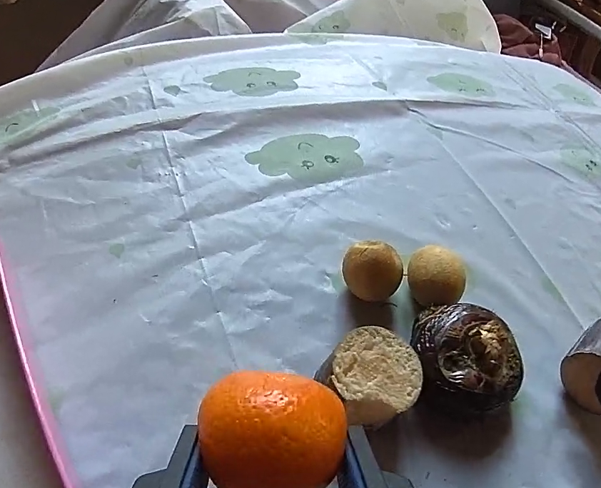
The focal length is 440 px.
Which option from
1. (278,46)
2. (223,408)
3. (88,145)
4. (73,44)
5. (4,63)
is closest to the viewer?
(223,408)

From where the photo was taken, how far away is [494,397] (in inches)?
5.44

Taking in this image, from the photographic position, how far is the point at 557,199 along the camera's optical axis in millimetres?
261

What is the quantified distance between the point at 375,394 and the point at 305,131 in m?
0.175

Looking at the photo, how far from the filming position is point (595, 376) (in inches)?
5.67

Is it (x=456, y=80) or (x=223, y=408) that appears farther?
(x=456, y=80)

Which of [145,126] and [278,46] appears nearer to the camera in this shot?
[145,126]

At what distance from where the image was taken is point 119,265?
0.179 m

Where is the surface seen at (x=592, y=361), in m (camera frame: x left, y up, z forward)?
(-0.119, -0.041, 0.144)

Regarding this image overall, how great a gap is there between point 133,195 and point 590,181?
32.0 cm

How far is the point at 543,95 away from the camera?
15.00 inches

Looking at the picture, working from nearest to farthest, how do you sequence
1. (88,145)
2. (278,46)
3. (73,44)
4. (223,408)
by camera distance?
(223,408) < (88,145) < (278,46) < (73,44)

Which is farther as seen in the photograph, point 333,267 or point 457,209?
point 457,209

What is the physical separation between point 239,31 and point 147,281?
391 millimetres

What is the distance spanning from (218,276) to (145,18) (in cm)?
46.2

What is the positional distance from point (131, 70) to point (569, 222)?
31.7cm

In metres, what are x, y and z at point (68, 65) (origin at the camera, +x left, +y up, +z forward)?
(0.170, 0.143, 0.281)

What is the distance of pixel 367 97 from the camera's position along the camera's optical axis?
0.302 m

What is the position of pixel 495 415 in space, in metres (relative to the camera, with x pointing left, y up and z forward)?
(-0.079, -0.065, 0.152)

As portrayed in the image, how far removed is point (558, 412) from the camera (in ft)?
0.507

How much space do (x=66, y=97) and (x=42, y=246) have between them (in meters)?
0.139

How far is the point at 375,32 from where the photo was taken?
0.514m

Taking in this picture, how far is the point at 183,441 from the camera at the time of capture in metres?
0.099
